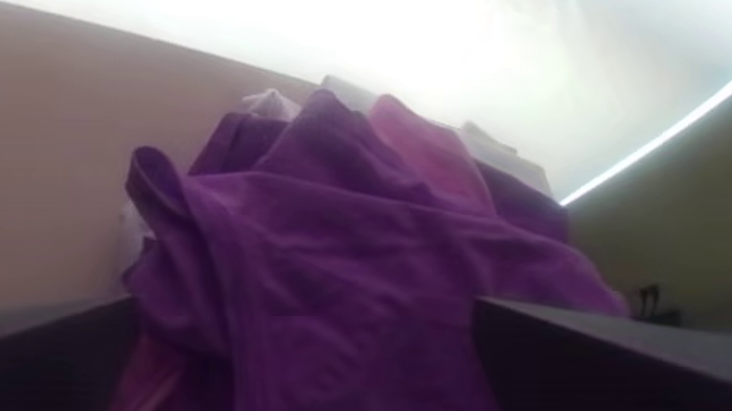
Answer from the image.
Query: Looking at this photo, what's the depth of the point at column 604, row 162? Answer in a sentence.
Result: In this image, the depth of the point at column 604, row 162 is roughly 845 mm.
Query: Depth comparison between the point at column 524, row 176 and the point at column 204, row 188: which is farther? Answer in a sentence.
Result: Between the point at column 524, row 176 and the point at column 204, row 188, the one lying at greater depth is the point at column 524, row 176.
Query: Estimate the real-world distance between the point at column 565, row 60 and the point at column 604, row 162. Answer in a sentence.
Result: From the point at column 565, row 60 to the point at column 604, row 162 it is 251 mm.
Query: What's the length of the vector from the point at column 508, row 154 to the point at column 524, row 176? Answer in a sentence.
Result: Measured point to point, the point at column 508, row 154 and the point at column 524, row 176 are 37 mm apart.
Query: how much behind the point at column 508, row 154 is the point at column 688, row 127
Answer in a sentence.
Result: Relative to the camera, the point at column 688, row 127 is deeper than the point at column 508, row 154 by 216 mm.
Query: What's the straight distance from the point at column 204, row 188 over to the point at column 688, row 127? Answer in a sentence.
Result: The point at column 688, row 127 lies at a distance from the point at column 204, row 188 of about 745 mm.
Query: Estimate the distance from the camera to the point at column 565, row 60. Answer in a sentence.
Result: The z-distance from the camera to the point at column 565, row 60 is 669 mm.
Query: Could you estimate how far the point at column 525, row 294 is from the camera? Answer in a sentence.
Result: From where the picture was taken, the point at column 525, row 294 is about 292 mm away.
